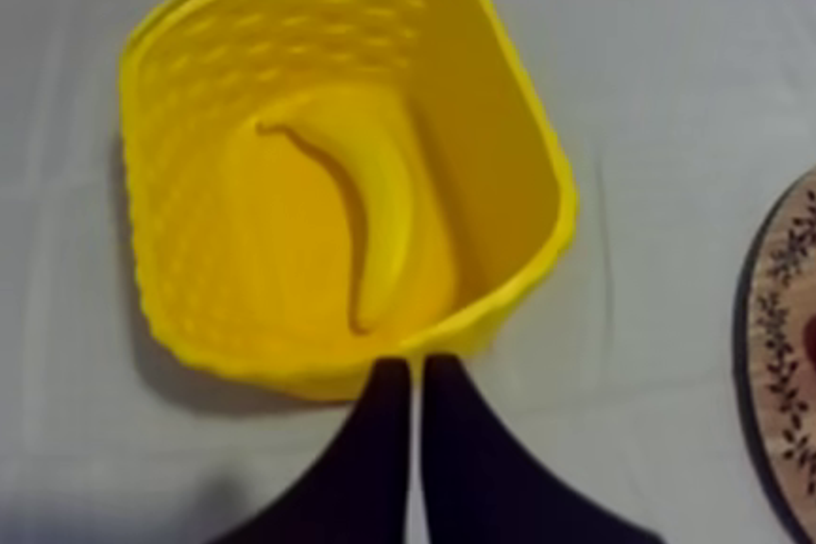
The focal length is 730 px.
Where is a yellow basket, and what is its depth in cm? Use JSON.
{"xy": [359, 14], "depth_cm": 39.9}
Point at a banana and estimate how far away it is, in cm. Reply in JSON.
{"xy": [346, 118], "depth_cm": 44.5}
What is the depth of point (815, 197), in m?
0.416
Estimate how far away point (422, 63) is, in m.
0.417
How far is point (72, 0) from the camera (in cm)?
54.6
